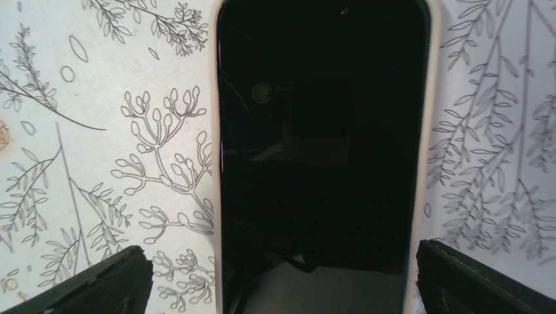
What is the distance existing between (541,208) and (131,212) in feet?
0.54

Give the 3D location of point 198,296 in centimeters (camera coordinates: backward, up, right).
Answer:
(-12.7, -6.2, -3.6)

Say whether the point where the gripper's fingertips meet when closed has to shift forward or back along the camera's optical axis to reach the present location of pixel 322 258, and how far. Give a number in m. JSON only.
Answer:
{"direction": "forward", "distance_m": 0.020}

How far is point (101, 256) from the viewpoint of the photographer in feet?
0.42

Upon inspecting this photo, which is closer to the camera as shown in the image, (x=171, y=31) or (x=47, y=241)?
(x=171, y=31)

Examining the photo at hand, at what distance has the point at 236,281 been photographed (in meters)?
0.12

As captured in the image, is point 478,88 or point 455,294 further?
point 478,88

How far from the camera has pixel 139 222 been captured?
0.403 feet

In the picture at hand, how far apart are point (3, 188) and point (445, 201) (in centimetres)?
19.0

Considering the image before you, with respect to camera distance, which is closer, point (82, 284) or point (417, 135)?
point (82, 284)

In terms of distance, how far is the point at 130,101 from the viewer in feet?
0.37

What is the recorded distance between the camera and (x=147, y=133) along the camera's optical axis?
0.12m

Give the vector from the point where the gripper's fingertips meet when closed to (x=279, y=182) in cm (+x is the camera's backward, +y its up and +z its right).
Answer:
(-1.5, 2.5, -0.2)

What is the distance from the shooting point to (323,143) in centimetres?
10.5

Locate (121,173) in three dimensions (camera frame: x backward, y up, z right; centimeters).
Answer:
(-12.0, -0.6, -6.7)

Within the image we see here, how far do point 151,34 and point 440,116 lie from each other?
11.4cm

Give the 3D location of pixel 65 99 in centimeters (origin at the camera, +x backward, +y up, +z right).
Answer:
(-11.6, 2.5, -8.9)

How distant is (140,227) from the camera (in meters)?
0.12

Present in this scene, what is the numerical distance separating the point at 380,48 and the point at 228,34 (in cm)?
5.3

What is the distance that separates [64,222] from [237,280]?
83mm

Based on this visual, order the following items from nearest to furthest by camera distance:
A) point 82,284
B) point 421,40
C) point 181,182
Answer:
point 82,284 → point 421,40 → point 181,182

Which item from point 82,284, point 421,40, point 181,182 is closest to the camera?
point 82,284

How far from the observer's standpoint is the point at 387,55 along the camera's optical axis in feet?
0.32

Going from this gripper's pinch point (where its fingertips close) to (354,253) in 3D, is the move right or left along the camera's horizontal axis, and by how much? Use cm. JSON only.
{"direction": "right", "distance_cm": 2.9}

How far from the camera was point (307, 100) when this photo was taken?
0.10 m

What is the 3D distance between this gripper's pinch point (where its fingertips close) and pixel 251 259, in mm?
28

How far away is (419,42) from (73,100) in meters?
0.14
